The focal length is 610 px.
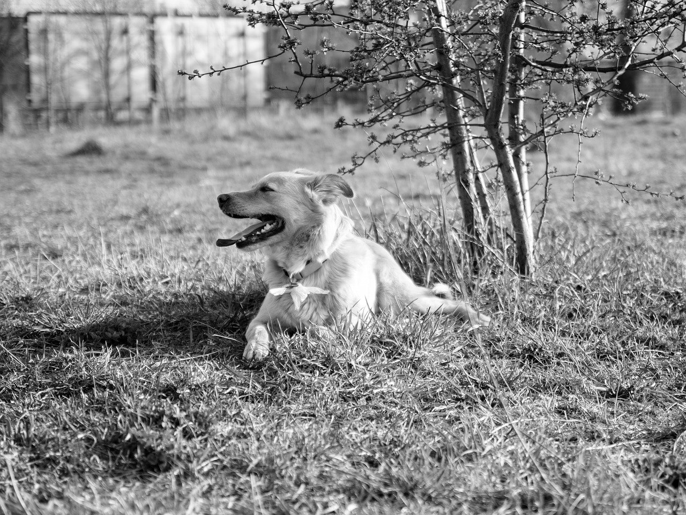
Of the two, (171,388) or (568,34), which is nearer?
(171,388)

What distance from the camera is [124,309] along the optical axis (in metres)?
3.65

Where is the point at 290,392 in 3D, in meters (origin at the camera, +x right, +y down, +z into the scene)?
(-0.24, 0.61, 2.75)

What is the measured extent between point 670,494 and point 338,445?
3.90ft

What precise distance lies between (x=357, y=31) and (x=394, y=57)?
0.71m

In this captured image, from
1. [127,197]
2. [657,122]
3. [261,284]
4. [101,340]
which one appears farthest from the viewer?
[657,122]

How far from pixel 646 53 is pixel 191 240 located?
4119mm

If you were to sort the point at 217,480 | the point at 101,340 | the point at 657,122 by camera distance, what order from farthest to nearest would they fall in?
the point at 657,122 → the point at 101,340 → the point at 217,480

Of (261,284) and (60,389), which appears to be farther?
(261,284)

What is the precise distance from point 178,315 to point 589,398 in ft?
7.56

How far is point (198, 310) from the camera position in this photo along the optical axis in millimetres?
3713

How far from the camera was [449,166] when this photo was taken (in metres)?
8.63

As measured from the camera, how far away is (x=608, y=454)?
2.32 metres

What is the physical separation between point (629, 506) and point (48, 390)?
2.41 meters

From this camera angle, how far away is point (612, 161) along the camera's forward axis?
412 inches

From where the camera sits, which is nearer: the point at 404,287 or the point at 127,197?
the point at 404,287

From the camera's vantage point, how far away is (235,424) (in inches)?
98.6

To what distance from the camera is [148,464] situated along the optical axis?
2.24 meters

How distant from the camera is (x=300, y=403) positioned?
2678 millimetres

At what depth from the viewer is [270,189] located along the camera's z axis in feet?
11.6

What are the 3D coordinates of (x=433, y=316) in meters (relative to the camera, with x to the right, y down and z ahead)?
(0.50, 0.32, 3.35)

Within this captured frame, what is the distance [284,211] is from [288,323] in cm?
64

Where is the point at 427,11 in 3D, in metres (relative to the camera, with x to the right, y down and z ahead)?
(0.51, -1.46, 3.60)
